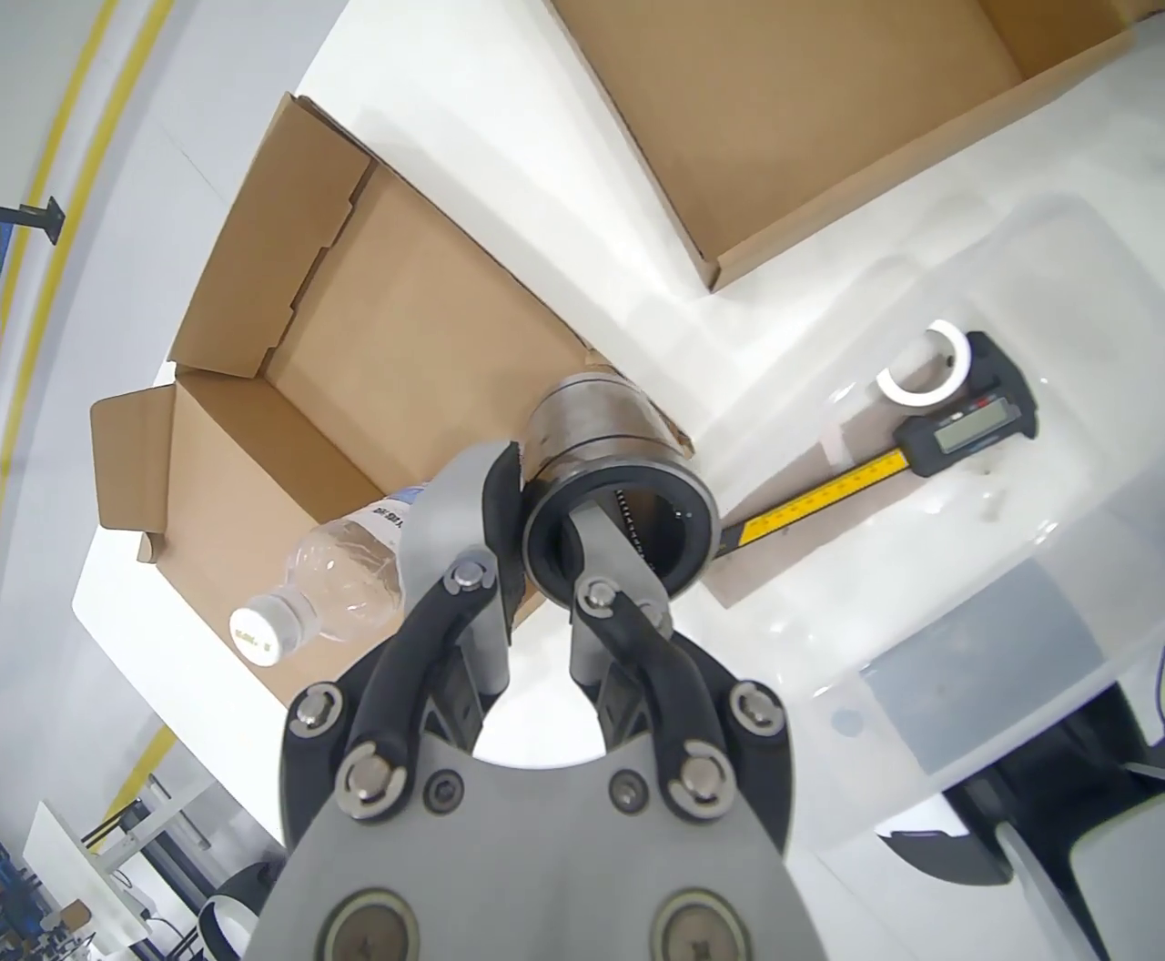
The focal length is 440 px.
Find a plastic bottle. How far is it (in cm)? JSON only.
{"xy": [341, 589], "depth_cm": 21.2}
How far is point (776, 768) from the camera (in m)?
0.067
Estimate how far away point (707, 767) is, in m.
0.060
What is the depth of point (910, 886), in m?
1.049
